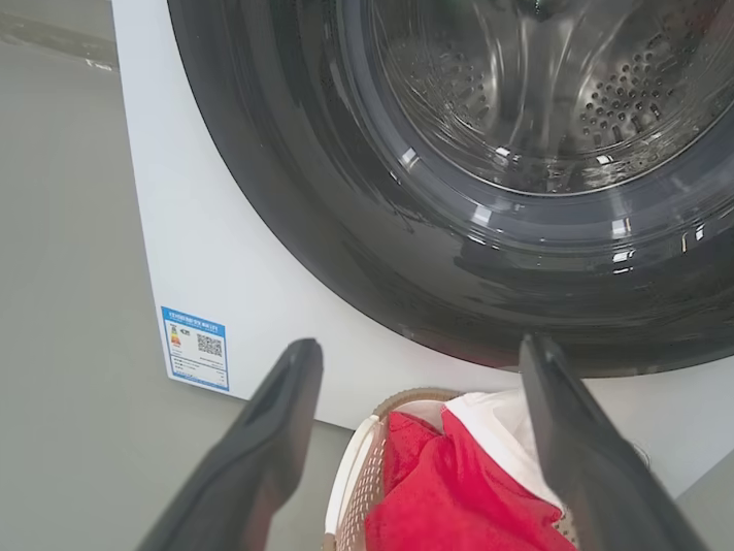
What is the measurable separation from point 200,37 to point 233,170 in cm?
9.3

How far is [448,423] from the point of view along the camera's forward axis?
474mm

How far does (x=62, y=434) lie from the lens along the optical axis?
1.885 ft

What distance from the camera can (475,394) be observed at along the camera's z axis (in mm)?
485

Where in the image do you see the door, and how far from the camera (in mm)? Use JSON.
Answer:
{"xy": [275, 169], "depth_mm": 370}

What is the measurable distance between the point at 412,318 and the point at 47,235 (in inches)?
25.70

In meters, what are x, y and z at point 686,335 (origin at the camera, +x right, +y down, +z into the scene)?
(0.239, 0.046, 0.352)

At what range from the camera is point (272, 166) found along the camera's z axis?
14.54 inches

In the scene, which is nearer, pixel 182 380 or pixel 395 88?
pixel 395 88

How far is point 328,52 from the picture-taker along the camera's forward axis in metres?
0.341

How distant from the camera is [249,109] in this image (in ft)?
1.144

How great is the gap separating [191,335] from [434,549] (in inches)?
13.11

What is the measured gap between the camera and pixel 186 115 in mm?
398

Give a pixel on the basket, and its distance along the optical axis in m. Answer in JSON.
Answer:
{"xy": [338, 520], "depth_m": 0.396}

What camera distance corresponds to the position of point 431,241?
1.274ft

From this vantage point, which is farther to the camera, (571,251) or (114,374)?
(114,374)

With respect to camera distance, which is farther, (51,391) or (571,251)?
(51,391)

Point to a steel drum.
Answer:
[615,105]

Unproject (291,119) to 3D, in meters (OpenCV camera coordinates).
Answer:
(-0.051, -0.107, 0.351)

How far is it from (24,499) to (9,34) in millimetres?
1124
